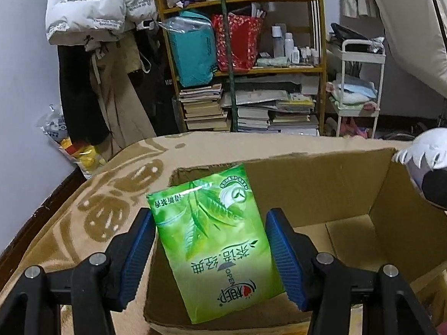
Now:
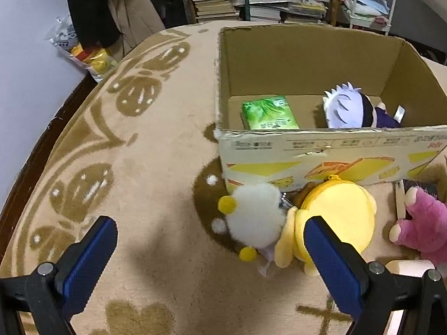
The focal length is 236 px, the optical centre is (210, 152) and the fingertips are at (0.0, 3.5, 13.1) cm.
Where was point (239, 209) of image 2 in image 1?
out of view
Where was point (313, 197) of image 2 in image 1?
out of view
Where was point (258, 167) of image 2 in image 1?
out of view
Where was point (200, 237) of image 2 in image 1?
out of view
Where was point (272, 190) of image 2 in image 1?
out of view
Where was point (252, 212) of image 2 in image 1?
out of view
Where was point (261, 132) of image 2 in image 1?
[190, 328]
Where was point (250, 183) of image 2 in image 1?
out of view
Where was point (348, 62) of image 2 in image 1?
[326, 192]
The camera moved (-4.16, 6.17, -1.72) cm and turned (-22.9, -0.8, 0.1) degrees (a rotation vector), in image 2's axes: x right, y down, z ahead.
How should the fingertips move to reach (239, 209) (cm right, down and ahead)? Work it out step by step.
Same point in image 1: out of view, so can't triangulate
Depth ≈ 19.4 cm
Right of the camera = (x − centre x) × depth / focal length = (239 − 210) × 19.4 / 236 = 2.4 cm
Down from the camera = (y − centre y) × depth / focal length = (209 − 152) × 19.4 / 236 = 4.7 cm
From the fingertips = (right, down, depth) − fingertips = (2.4, 4.7, 19.4) − (0.0, 3.5, 13.1) = (2.4, 1.2, 6.3) cm
Would closing now pinch that exact spot? no
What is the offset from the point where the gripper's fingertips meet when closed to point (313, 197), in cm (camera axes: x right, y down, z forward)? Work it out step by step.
Same point in image 1: out of view, so can't triangulate
Depth ≈ 18.4 cm
Right of the camera ≈ 8.7 cm
Down from the camera ≈ 3.8 cm
From the fingertips = (right, down, depth) − fingertips = (8.7, 3.8, 18.4) − (0.0, 3.5, 13.1) = (8.7, 0.3, 5.3) cm
Would closing now pinch that exact spot? no
